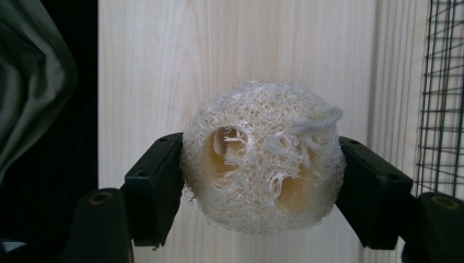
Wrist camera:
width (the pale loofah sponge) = 5.4 cm.
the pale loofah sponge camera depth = 7.1 cm.
